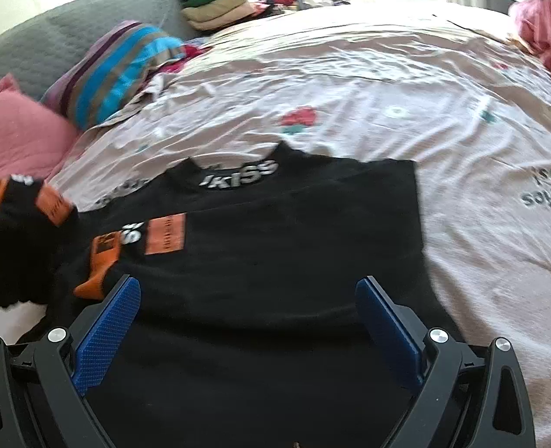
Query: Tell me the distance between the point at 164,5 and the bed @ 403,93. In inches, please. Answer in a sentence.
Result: The point at 164,5 and the bed @ 403,93 sit about 65.9 inches from each other.
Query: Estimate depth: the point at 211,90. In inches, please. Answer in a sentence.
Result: In this image, the depth of the point at 211,90 is roughly 20.8 inches.
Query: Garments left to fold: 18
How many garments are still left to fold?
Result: 18 garments
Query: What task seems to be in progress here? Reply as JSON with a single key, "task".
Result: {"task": "folding or spreading out a black garment on a bed"}
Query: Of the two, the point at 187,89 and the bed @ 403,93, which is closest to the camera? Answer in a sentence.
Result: From the camera's viewpoint, the closer of the point at 187,89 and the bed @ 403,93 is the bed @ 403,93.
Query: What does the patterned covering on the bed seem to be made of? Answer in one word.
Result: Fabric
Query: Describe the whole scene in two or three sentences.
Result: A black garment with white lettering and orange patches lies partly folded on a bed with a pale, flower-patterned cover. Blue and black gripper fingers reach in from the bottom of the view on both sides. Pillows or cushions, including a striped one and a pink one, are at the upper left.
